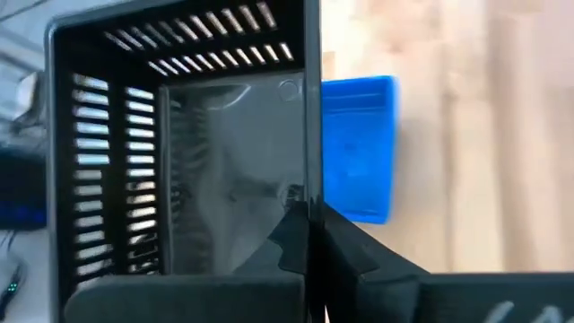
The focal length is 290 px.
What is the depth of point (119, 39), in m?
0.15
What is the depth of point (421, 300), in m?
0.04
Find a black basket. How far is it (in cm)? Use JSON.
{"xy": [132, 48], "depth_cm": 15.9}
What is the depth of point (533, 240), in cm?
26.9
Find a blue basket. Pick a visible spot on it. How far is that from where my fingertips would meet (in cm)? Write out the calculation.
Where the fingertips would meet: at (316, 215), depth ≈ 11.0 cm
Blue basket: at (360, 99), depth ≈ 33.9 cm
Forward = object depth - fingertip depth = 33.9 - 11.0 = 22.9 cm
Right of the fingertips ≈ 7.2 cm
Down from the fingertips ≈ -9.5 cm
Straight-line distance = √(forward² + right² + down²) = √(22.9² + 7.2² + (-9.5)²) = 25.8 cm
